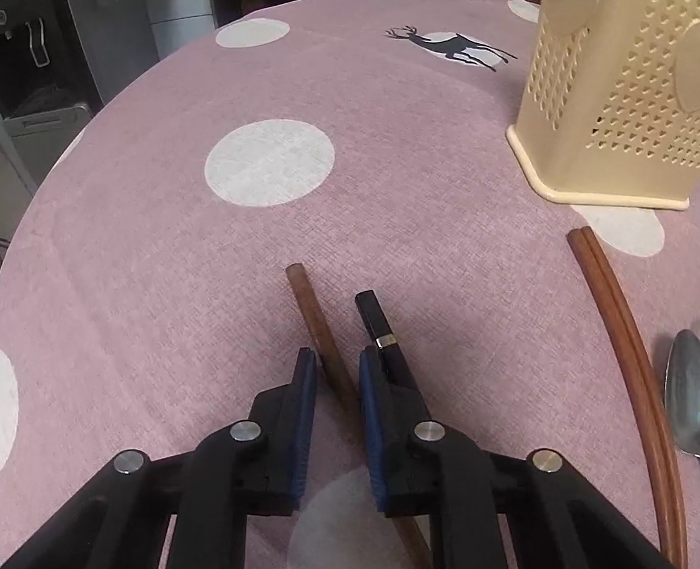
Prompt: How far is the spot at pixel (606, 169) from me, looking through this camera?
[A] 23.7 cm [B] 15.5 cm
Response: [B] 15.5 cm

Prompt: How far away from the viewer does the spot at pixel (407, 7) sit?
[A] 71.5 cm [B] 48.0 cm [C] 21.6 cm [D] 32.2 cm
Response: [D] 32.2 cm

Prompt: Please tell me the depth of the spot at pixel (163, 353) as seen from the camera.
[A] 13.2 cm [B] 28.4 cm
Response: [A] 13.2 cm

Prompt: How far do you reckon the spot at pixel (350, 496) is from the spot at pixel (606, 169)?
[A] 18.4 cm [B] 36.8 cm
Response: [A] 18.4 cm

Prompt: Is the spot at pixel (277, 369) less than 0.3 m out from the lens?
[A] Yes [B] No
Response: [A] Yes

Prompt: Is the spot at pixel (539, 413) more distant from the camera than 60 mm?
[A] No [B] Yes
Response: [B] Yes

